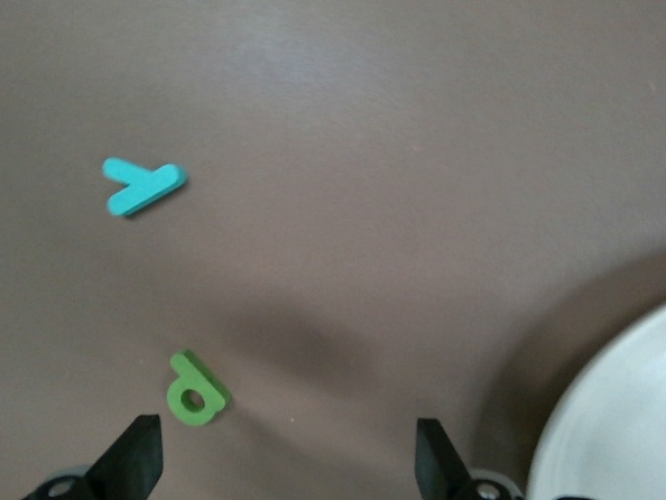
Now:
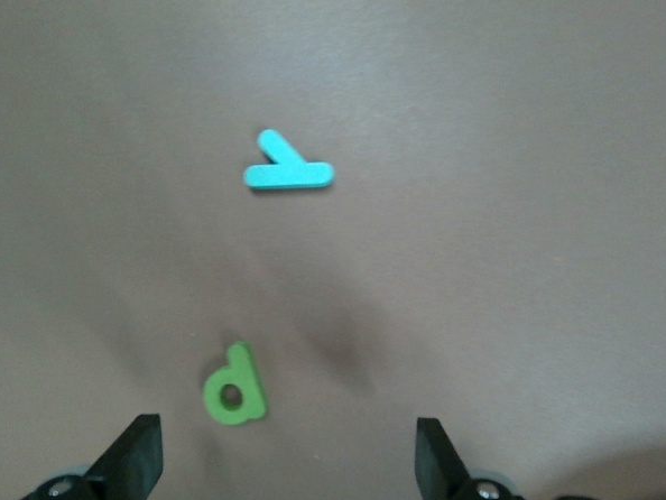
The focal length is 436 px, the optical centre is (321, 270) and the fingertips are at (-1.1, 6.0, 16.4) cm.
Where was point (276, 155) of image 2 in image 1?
[124, 178]
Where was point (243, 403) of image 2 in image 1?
[203, 401]
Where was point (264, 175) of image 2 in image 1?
[124, 200]
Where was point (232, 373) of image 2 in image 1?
[184, 380]
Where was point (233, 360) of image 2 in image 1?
[179, 368]
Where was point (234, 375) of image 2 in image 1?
[187, 380]
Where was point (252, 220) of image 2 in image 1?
[139, 243]
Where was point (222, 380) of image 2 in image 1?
[178, 389]
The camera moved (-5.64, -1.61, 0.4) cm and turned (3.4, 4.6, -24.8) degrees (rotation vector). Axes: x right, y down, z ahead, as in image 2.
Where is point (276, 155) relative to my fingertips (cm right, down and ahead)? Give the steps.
Match in image 1: (124, 178)
Lens distortion: small
Without the rotation = (124, 178) rotated by (-3.4, -4.6, 24.8) degrees = (138, 118)
Shift in x = 138 - 276 = -138 px
Pixels from centre = 138 - 321 = -183 px
Depth = (focal length * move right - pixels from centre * move ahead) / shift = (436 * (-5.64) - (-183) * 0.4) / (-138) = (-2459.04 - (-73.2)) / (-138) = -2385.84 / (-138) = 17.3 cm
Right of the camera = (x - centre x) * depth / focal length = (276 - 321) * 17.3 / 436 = -1.8 cm
Down from the camera = (y - centre y) * depth / focal length = (155 - 270) * 17.3 / 436 = -4.6 cm
Offset = (right, down, depth) - fingertips = (-1.8, -4.6, 17.3) - (-1.1, 6.0, 16.4) = (-0.7, -10.6, 0.9) cm
Between the fingers? no
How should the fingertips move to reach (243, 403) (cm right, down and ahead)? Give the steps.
Match in image 1: (203, 401)
Lens distortion: small
Without the rotation = (203, 401) rotated by (-3.4, -4.6, 24.8) degrees = (111, 361)
Shift in x = 111 - 243 = -132 px
Pixels from centre = 111 - 321 = -210 px
Depth = (focal length * move right - pixels from centre * move ahead) / shift = (436 * (-5.64) - (-210) * 0.4) / (-132) = (-2459.04 - (-84)) / (-132) = -2375.04 / (-132) = 18.0 cm
Right of the camera = (x - centre x) * depth / focal length = (243 - 321) * 18.0 / 436 = -3.2 cm
Down from the camera = (y - centre y) * depth / focal length = (403 - 270) * 18.0 / 436 = 5.5 cm
Offset = (right, down, depth) - fingertips = (-3.2, 5.5, 18.0) - (-1.1, 6.0, 16.4) = (-2.1, -0.5, 1.6) cm
Between the fingers? no
